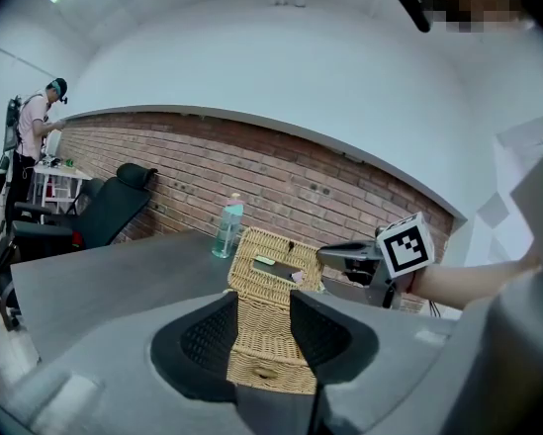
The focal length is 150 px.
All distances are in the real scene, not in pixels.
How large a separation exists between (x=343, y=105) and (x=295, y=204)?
0.59 metres

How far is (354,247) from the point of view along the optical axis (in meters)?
0.27

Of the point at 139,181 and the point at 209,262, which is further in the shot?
the point at 139,181

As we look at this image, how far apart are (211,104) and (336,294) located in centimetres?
116.7

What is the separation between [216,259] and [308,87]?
3.152 ft

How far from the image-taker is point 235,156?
813mm

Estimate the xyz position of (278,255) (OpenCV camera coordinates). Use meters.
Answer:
(0.014, 0.074, 0.284)

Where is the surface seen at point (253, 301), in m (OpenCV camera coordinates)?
(-0.034, 0.162, 0.264)

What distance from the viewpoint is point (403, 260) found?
16.3 cm

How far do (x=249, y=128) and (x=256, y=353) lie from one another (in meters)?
0.96

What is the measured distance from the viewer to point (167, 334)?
53 mm

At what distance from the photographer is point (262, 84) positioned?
0.65 metres

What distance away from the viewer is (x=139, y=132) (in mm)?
862

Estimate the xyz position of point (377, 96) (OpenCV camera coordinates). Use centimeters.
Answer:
(60.3, -68.9, 60.3)

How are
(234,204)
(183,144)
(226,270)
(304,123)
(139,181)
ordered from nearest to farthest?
(226,270) → (234,204) → (304,123) → (139,181) → (183,144)

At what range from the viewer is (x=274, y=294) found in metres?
0.27

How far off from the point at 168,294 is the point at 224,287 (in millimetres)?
163

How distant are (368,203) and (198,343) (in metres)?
0.93

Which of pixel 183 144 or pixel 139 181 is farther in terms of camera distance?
pixel 183 144

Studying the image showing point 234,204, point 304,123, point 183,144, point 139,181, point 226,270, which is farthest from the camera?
point 183,144

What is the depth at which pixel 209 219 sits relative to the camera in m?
0.83

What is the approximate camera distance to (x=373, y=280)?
194 mm

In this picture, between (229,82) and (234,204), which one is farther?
(229,82)
